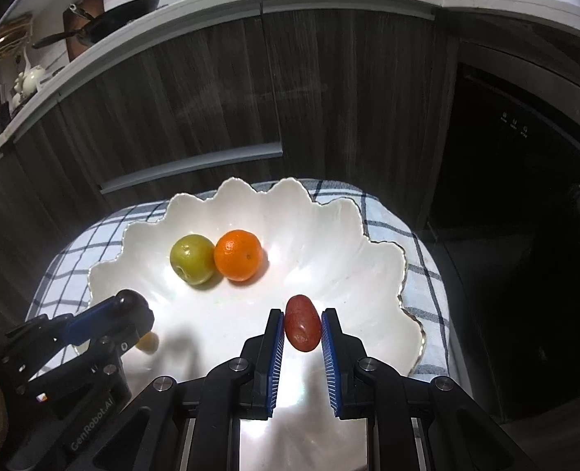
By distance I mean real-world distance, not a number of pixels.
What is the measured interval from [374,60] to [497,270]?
0.490 meters

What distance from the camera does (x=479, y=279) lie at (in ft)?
1.409

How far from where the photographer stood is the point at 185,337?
0.203 meters

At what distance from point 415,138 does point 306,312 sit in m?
0.590

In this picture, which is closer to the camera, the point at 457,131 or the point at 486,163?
the point at 486,163

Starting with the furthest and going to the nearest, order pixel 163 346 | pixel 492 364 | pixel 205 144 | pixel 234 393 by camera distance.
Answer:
pixel 205 144
pixel 492 364
pixel 163 346
pixel 234 393

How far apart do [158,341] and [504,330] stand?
558 millimetres

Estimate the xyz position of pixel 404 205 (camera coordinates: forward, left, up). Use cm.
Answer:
(69.7, -33.9, 9.3)

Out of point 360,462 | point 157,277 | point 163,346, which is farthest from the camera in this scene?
point 157,277

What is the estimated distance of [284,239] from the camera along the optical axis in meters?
0.243

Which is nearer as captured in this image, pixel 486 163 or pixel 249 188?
pixel 249 188

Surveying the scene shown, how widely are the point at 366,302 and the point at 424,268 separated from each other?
98mm

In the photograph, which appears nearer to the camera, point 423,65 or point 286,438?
point 286,438

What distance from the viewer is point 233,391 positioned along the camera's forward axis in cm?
6.4

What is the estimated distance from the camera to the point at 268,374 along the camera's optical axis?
7.4 centimetres

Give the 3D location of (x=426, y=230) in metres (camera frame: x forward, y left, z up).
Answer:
(0.694, -0.414, 0.018)

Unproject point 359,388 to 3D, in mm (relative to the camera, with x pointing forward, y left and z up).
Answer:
(67, -21, -48)

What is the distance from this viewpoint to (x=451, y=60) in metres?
0.366

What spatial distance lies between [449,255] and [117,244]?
2.346 feet

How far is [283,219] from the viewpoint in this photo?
24.1 cm

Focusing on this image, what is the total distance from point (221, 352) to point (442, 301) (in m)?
0.202

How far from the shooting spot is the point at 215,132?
21.21 inches

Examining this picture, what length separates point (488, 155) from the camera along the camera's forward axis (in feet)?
1.136
